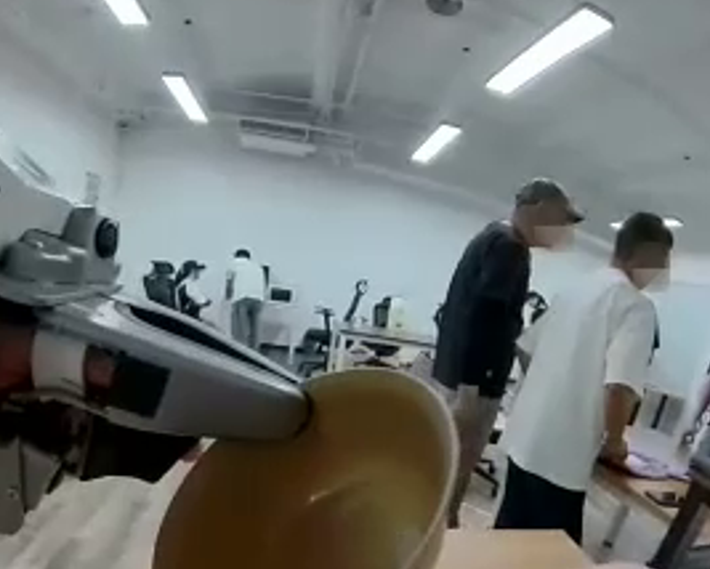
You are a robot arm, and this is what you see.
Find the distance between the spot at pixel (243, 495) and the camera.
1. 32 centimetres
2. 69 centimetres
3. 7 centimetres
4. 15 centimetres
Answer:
4.
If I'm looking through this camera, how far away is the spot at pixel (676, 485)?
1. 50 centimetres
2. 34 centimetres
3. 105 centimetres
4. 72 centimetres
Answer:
3.
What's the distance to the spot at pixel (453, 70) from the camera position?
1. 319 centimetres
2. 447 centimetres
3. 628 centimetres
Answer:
2.
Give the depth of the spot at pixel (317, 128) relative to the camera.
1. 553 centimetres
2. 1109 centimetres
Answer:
1.
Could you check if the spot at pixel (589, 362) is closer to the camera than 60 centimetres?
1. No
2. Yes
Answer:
1.
